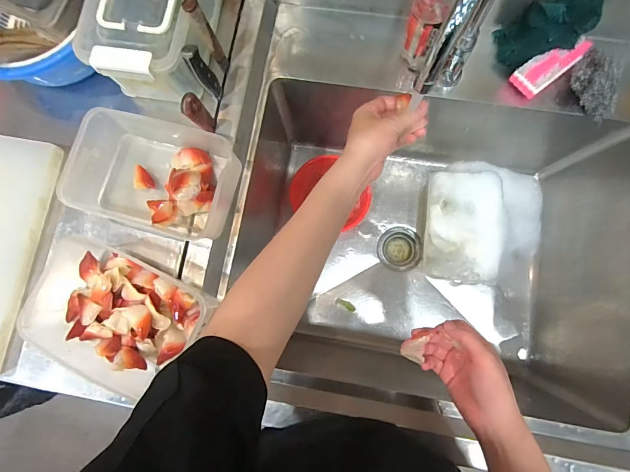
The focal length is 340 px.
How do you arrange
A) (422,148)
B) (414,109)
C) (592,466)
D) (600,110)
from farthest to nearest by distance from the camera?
1. (422,148)
2. (600,110)
3. (592,466)
4. (414,109)

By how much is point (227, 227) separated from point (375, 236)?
1.388ft

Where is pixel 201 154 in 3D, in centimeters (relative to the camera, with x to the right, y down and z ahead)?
(-19.3, -14.0, 58.1)

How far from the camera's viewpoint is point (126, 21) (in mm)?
513

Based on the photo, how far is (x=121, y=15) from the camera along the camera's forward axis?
529 millimetres

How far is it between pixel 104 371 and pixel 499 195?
0.82m

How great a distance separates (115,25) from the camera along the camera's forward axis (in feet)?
1.66

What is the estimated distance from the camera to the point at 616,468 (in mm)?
490

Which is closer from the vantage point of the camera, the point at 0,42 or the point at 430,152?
the point at 0,42

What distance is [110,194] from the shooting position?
607 millimetres

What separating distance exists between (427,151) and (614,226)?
1.311 ft

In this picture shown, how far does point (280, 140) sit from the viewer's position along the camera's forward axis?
32.37 inches

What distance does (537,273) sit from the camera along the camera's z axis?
2.679ft

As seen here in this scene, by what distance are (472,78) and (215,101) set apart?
468 mm

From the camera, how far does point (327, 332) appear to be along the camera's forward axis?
0.86 meters

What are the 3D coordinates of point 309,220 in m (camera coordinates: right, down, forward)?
(-0.006, -0.017, 0.364)

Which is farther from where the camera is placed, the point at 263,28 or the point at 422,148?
the point at 422,148

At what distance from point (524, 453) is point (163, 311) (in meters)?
0.51

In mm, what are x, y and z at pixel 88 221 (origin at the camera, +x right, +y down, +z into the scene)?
(-400, -25, 612)

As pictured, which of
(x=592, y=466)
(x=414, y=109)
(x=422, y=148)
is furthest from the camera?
(x=422, y=148)

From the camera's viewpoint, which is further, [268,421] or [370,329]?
[370,329]

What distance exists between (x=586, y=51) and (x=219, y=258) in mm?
704

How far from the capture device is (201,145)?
60.3 centimetres
